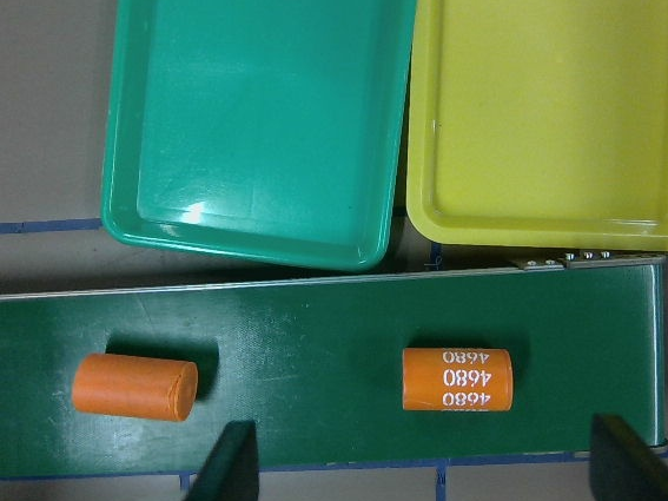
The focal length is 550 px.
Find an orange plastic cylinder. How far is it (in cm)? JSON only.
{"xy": [443, 378], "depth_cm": 41.2}
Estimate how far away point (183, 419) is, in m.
0.421
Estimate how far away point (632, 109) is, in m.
0.485
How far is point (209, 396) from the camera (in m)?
0.440
